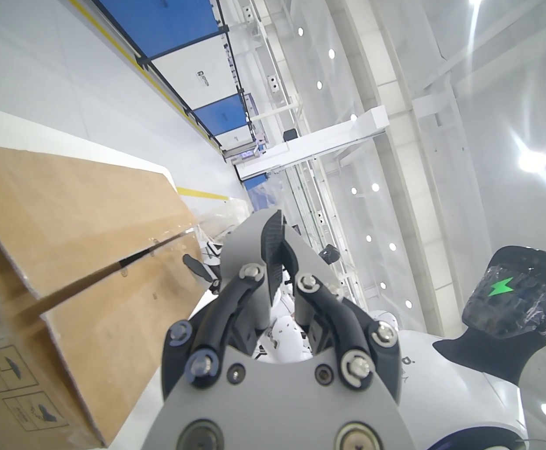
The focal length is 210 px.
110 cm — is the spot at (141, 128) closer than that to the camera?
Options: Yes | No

No

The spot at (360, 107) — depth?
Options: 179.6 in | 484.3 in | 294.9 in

294.9 in

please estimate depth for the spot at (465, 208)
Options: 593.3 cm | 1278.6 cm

593.3 cm

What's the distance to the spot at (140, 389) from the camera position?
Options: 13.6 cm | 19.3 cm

19.3 cm

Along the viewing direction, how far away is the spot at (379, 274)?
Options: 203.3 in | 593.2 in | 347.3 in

347.3 in

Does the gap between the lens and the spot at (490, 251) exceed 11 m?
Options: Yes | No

No

